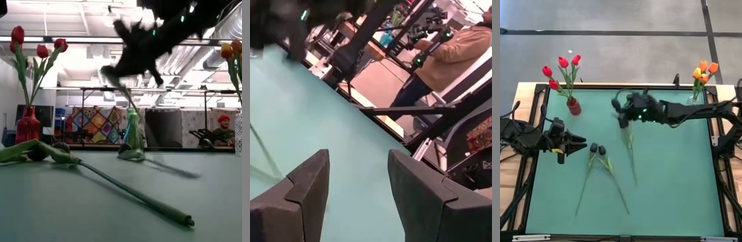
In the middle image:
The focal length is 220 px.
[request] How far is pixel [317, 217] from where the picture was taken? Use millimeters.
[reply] 75
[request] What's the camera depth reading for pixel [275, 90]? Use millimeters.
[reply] 543
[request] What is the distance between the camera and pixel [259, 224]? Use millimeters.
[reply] 33
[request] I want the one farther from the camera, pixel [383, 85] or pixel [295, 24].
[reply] pixel [383, 85]
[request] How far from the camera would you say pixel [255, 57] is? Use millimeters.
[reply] 576
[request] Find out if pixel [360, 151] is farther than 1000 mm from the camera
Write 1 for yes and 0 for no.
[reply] 0
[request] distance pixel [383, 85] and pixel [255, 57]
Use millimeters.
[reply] 3152
